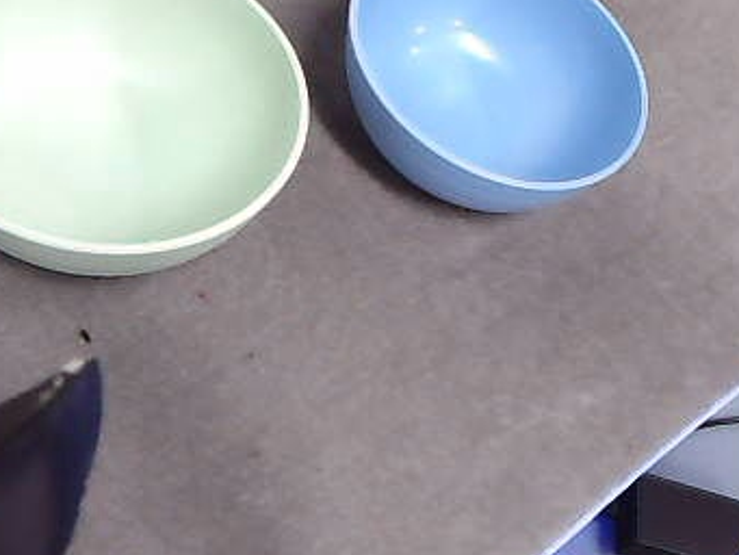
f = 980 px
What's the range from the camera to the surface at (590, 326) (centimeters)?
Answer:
It's 42.5 cm away.
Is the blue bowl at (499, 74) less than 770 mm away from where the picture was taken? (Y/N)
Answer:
Y
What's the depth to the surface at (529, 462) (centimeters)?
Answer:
Estimated at 38.5 cm.
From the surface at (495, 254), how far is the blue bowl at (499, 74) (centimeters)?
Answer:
I'd say 9.9 cm.
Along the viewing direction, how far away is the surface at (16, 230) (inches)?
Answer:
The camera is 12.1 in from the surface at (16, 230).
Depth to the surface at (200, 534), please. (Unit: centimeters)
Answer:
Depth: 33.7 cm.
